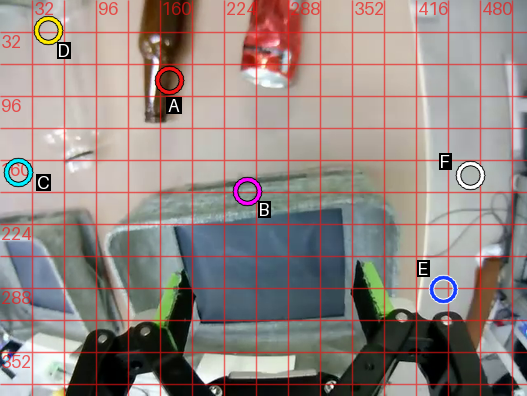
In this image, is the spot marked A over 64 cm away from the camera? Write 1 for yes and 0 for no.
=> 0
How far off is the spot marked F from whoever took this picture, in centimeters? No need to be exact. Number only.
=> 112
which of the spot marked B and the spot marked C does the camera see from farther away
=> spot marked C
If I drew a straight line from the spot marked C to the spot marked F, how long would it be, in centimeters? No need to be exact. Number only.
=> 153
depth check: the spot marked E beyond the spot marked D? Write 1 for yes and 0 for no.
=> 1
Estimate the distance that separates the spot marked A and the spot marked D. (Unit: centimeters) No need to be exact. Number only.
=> 25
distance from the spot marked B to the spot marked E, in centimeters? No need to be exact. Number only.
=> 140
